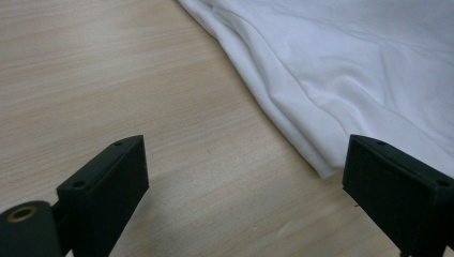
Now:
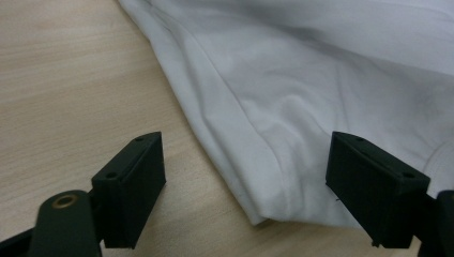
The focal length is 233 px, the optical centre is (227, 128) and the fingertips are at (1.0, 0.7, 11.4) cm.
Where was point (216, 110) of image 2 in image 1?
[280, 90]
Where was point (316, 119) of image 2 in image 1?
[368, 93]
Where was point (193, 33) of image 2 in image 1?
[255, 26]
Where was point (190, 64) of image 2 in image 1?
[254, 53]
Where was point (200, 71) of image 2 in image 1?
[264, 58]
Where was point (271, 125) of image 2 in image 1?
[329, 100]
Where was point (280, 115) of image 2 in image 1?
[335, 91]
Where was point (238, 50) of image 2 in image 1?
[291, 41]
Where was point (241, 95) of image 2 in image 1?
[300, 77]
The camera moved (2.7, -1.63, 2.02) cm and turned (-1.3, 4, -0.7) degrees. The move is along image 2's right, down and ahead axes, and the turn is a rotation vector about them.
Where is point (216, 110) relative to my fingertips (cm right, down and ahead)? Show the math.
Match in image 1: (280, 90)
Lens distortion: small
Without the rotation = (280, 90) rotated by (1.3, -4, 0.7) degrees = (264, 86)
Shift in x = 264 - 216 = 48 px
Pixels from centre = 264 - 227 = 37 px
Depth = (focal length × move right - pixels from centre × move ahead) / shift = (233 × 2.7 - 37 × 2.02) / 48 = (629.1 - 74.74) / 48 = 554.36 / 48 = 11.5 cm
Right of the camera = (x - centre x) × depth / focal length = (216 - 227) × 11.5 / 233 = -0.5 cm
Down from the camera = (y - centre y) × depth / focal length = (110 - 128) × 11.5 / 233 = -0.9 cm
From the fingertips = (right, down, depth) - fingertips = (-0.5, -0.9, 11.5) - (1.0, 0.7, 11.4) = (-1.5, -1.6, 0.1) cm
Would closing now pinch that exact spot? maybe
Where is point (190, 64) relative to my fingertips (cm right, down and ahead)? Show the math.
Match in image 1: (254, 53)
Lens distortion: small
Without the rotation = (254, 53) rotated by (1.3, -4, 0.7) degrees = (239, 48)
Shift in x = 239 - 190 = 49 px
Pixels from centre = 239 - 227 = 12 px
Depth = (focal length × move right - pixels from centre × move ahead) / shift = (233 × 2.7 - 12 × 2.02) / 49 = (629.1 - 24.24) / 49 = 604.86 / 49 = 12.3 cm
Right of the camera = (x - centre x) × depth / focal length = (190 - 227) × 12.3 / 233 = -2.0 cm
Down from the camera = (y - centre y) × depth / focal length = (64 - 128) × 12.3 / 233 = -3.4 cm
From the fingertips = (right, down, depth) - fingertips = (-2.0, -3.4, 12.3) - (1.0, 0.7, 11.4) = (-3.0, -4.1, 0.9) cm
Would closing now pinch that exact spot? no
